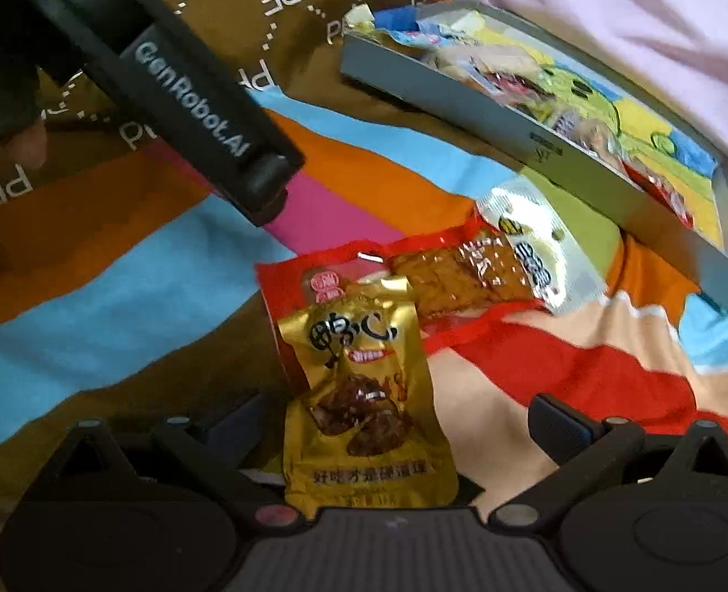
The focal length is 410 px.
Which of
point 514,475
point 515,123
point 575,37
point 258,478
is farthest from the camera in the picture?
point 575,37

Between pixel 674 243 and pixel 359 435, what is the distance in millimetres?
227

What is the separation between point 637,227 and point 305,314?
213 millimetres

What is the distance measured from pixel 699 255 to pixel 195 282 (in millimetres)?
296

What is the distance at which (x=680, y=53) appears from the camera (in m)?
0.294

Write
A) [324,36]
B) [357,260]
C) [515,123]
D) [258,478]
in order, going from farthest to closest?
[324,36] → [515,123] → [357,260] → [258,478]

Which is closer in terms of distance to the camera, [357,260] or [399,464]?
[399,464]

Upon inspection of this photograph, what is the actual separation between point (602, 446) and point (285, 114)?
0.264 meters

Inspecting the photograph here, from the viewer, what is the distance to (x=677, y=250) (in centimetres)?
21.0

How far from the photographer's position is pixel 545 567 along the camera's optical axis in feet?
0.138

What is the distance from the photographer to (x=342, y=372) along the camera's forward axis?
0.159 m

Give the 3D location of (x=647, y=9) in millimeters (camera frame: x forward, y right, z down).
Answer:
(290, 305, -324)

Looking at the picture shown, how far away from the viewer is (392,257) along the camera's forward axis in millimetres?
208

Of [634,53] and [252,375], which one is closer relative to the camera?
[252,375]

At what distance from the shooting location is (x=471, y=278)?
19.7 centimetres

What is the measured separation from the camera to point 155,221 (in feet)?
0.641

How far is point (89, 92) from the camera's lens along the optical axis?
202 mm

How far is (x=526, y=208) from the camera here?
20.9cm

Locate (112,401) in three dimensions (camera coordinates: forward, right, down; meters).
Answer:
(0.125, -0.091, 0.037)

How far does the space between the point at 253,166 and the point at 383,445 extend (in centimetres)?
10.6

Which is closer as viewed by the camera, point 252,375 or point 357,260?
point 252,375

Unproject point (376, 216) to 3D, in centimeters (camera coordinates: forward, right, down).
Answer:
(21.8, 0.7, -4.3)

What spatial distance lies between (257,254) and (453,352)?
0.351 ft
